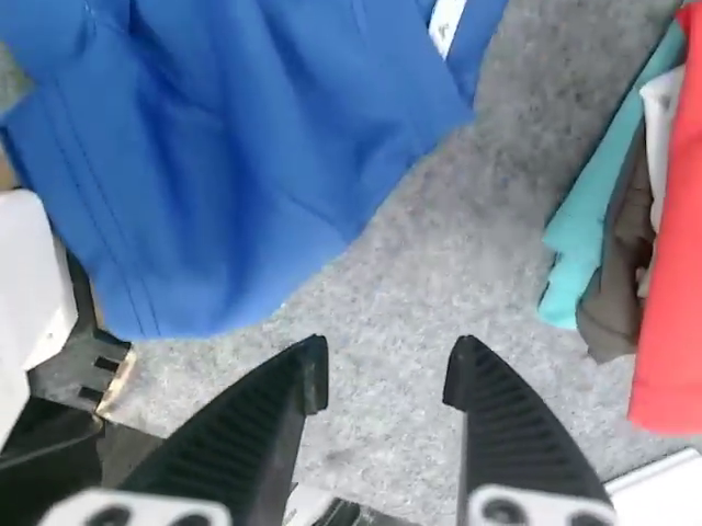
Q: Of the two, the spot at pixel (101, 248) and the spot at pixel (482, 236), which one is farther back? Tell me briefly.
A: That's the spot at pixel (482, 236).
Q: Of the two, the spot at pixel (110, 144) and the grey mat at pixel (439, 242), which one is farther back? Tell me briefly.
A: That's the grey mat at pixel (439, 242).
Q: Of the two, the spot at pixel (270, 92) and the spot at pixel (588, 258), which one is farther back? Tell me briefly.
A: That's the spot at pixel (588, 258).
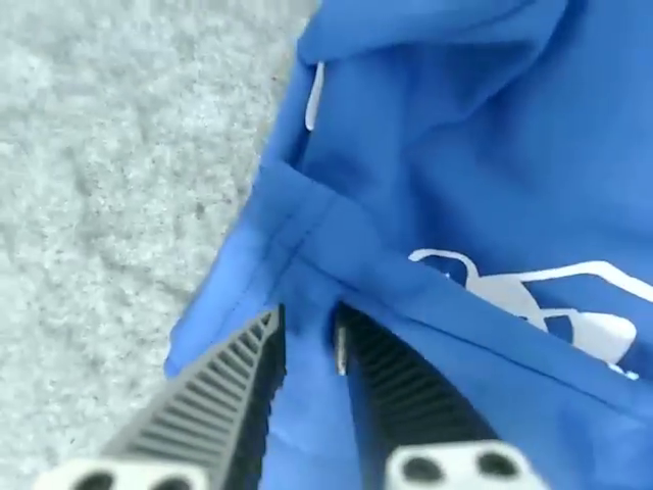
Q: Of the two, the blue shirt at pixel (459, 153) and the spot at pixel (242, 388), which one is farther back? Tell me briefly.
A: That's the blue shirt at pixel (459, 153).
